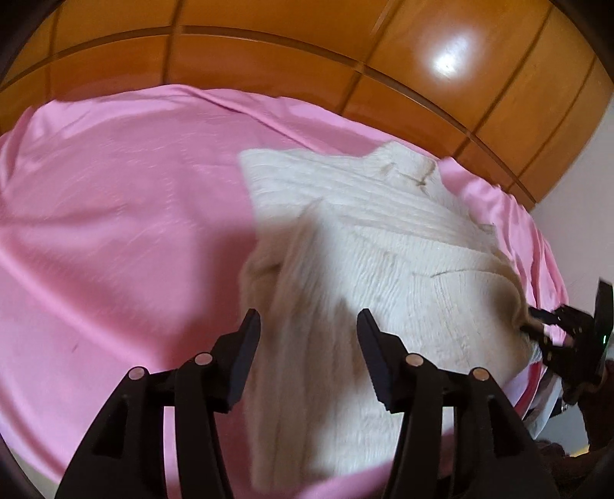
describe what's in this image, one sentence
A wrist-camera view of a black gripper over an off-white garment lying on pink fabric, with glossy brown panelling behind and another black robotic hand or gripper at the right.
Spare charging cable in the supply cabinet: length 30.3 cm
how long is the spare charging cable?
30.3 cm
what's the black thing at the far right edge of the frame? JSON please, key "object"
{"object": "black robotic hand or gripper"}
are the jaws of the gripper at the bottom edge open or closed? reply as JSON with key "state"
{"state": "open"}
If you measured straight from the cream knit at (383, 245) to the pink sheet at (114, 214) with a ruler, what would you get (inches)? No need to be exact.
9 inches
